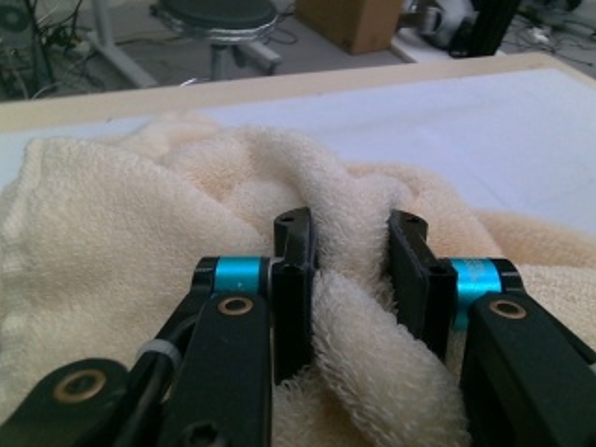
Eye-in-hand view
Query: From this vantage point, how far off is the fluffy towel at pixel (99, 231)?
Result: That's 112 millimetres.
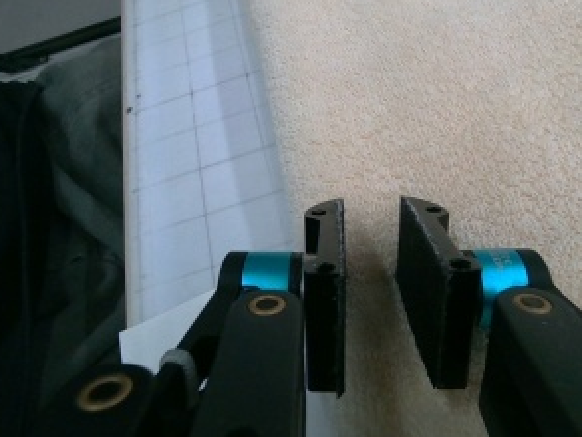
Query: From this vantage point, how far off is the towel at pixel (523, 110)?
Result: That's 143 millimetres.
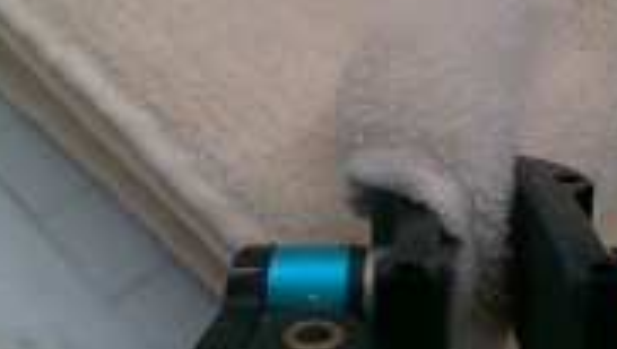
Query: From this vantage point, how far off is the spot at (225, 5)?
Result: That's 141 millimetres.
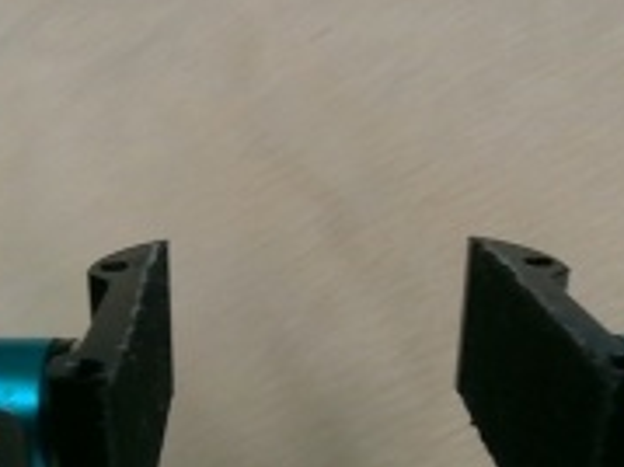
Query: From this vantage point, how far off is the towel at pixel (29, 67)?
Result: That's 214 millimetres.
